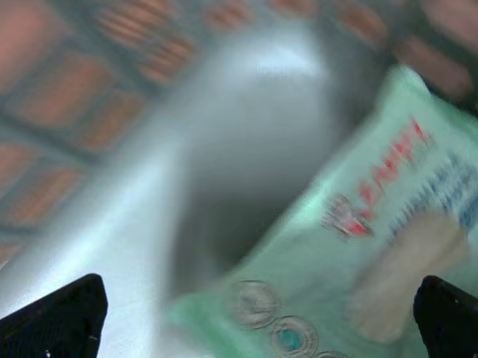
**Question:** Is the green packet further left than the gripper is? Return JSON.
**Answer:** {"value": false}

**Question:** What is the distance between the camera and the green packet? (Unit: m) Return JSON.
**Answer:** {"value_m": 0.104}

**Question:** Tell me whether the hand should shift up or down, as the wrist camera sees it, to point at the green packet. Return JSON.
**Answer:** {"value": "up"}

